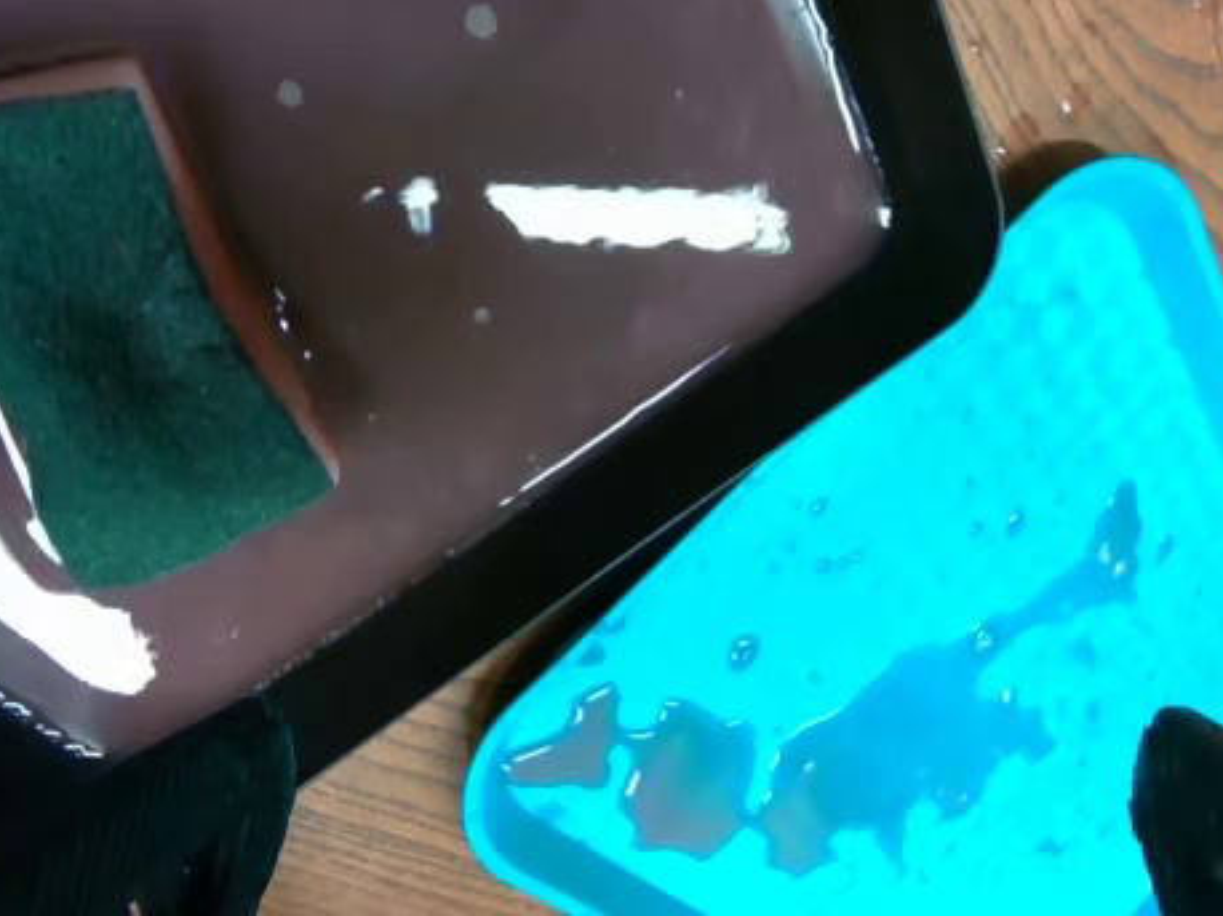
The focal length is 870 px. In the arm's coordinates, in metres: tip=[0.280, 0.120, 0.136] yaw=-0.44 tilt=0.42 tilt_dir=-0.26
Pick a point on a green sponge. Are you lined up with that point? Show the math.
Green sponge: at (20, 231)
Spot straight below the gripper: (479, 374)
Offset right in the image ≈ -0.079 m
Offset up in the image ≈ 0.043 m
Image right, in the arm's axes = (cos(yaw), sin(yaw)) = (cos(-0.44), sin(-0.44)) = (0.905, -0.426)
Image up, in the arm's axes = (-sin(yaw), cos(yaw)) = (0.426, 0.905)
Move = offset right × image right + offset up × image up = -0.079 × (0.905, -0.426) + 0.043 × (0.426, 0.905) = (-0.053, 0.073) m
New position = tip + move = (0.280, 0.120) + (-0.053, 0.073) = (0.227, 0.193) m
Length of the move = √((-0.053)² + 0.073²) = 0.090 m
Lined up (within 0.02 m)? 0.090 ≥ 0.02, so no
